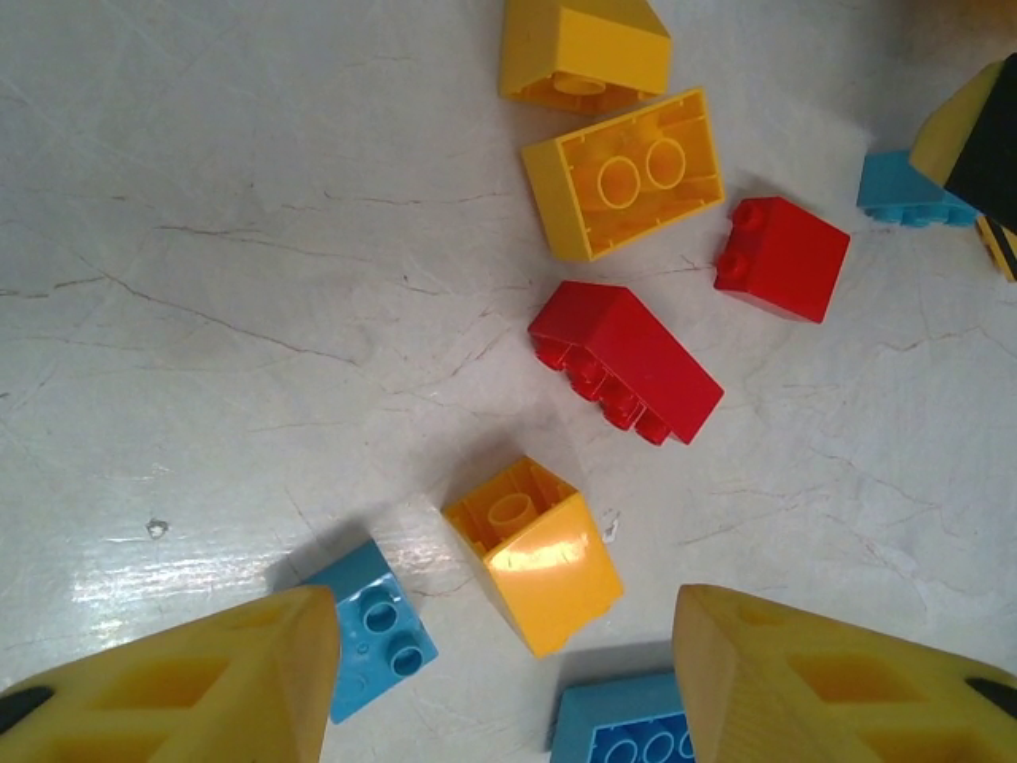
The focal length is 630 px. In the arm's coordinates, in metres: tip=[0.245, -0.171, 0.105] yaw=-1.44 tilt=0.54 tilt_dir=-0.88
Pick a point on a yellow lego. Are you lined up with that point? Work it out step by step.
Yellow lego: at (533, 557)
Where the gripper would land: (357, 462)
Gap right in the picture ≈ 0.036 m
Gap up in the picture ≈ -0.022 m
Picture right, in the arm's axes = (cos(yaw), sin(yaw)) = (cos(-1.44), sin(-1.44)) = (0.130, -0.991)
Picture up, in the arm's axes = (-sin(yaw), cos(yaw)) = (0.991, 0.130)
Move = gap right × picture right + gap up × picture up = 0.036 × (0.130, -0.991) + (-0.022) × (0.991, 0.130) = (-0.017, -0.039) m
Goal = tip + move = (0.245, -0.171) + (-0.017, -0.039) = (0.228, -0.210) m
Distance to move = √((-0.017)² + (-0.039)²) = 0.043 m
Lined up (within 0.02 m)? 0.043 ≥ 0.02, so no
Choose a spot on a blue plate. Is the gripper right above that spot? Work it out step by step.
Blue plate: at (628, 724)
Where the gripper would land: (357, 462)
Gap right in the picture ≈ 0.078 m
Gap up in the picture ≈ -0.093 m
Picture right, in the arm's axes = (cos(yaw), sin(yaw)) = (cos(-1.44), sin(-1.44)) = (0.130, -0.991)
Picture up, in the arm's axes = (-sin(yaw), cos(yaw)) = (0.991, 0.130)
Move = gap right × picture right + gap up × picture up = 0.078 × (0.130, -0.991) + (-0.093) × (0.991, 0.130) = (-0.082, -0.089) m
Goal = tip + move = (0.245, -0.171) + (-0.082, -0.089) = (0.163, -0.260) m
Distance to move = √((-0.082)² + (-0.089)²) = 0.121 m
Lined up (within 0.02 m)? 0.121 ≥ 0.02, so no
